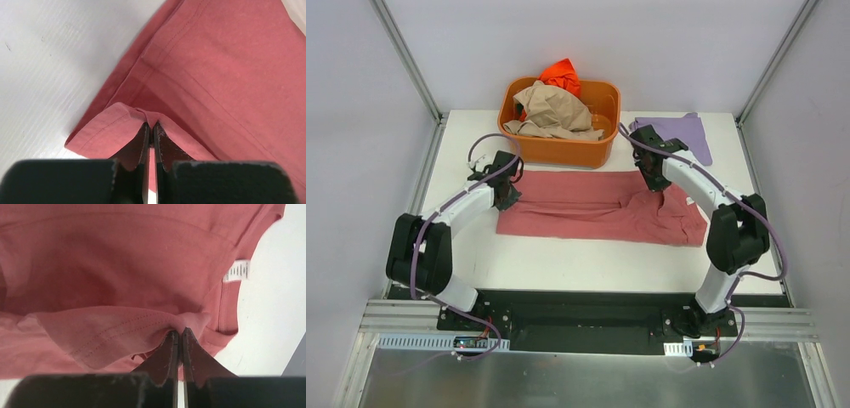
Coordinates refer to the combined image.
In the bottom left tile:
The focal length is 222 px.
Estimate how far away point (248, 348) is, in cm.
38.3
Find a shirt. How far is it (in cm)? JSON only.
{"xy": [113, 251], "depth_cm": 21.3}
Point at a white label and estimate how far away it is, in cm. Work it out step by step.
Position in the image: (237, 272)
Edge pixels: (236, 260), (236, 280)
Size in the image = 280 - 260 = 20 px
Physical size ≈ 2.5 cm
Depth = focal length · physical size / size in the image = 222 · 2.5 / 20 = 27.8 cm
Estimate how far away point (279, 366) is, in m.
0.466
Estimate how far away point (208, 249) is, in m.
0.247
